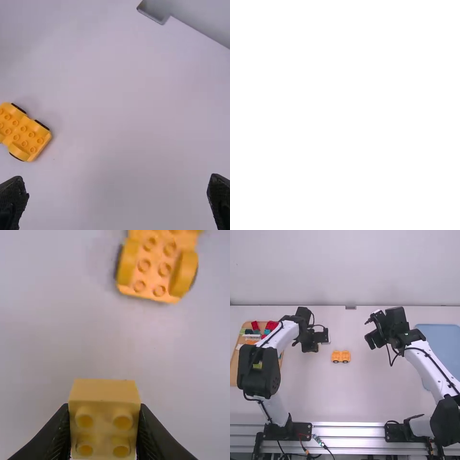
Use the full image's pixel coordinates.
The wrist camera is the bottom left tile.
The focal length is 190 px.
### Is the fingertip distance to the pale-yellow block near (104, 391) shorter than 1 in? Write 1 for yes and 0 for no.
1

